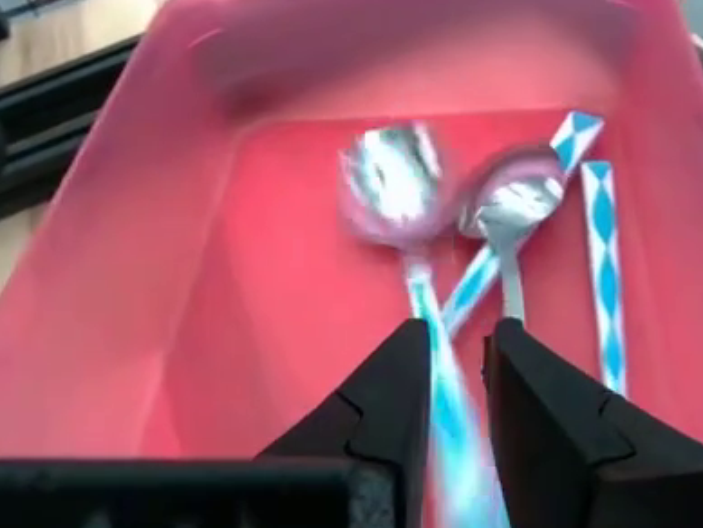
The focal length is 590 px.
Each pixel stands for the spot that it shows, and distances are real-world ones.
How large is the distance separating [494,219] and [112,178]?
12.9cm

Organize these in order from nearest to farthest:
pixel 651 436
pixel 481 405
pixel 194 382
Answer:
1. pixel 651 436
2. pixel 481 405
3. pixel 194 382

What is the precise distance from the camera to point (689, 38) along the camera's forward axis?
0.16m

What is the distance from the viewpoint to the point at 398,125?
0.23 m

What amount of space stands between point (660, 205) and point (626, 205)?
2.1cm

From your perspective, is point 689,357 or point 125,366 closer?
point 689,357

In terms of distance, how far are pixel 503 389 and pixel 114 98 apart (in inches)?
6.68

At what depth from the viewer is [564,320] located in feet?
0.61

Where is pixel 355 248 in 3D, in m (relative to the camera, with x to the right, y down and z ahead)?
(0.002, -0.006, 0.224)

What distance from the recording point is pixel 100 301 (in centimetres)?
19.1

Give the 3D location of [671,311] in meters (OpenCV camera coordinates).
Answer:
(0.094, 0.014, 0.165)

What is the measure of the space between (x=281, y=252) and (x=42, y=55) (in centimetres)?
23.7

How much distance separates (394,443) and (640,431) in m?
0.03

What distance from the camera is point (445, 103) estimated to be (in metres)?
0.25

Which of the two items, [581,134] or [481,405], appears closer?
[481,405]

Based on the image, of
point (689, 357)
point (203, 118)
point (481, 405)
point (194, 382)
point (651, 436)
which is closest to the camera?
point (651, 436)

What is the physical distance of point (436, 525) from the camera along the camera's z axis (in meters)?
0.16

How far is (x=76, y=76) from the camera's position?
11.76 inches

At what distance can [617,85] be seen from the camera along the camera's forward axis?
0.22 meters

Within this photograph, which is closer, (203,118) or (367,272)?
(367,272)

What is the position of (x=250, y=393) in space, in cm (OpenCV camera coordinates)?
(-3.3, 4.3, 20.0)

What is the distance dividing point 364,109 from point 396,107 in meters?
0.01

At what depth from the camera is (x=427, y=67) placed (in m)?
0.25
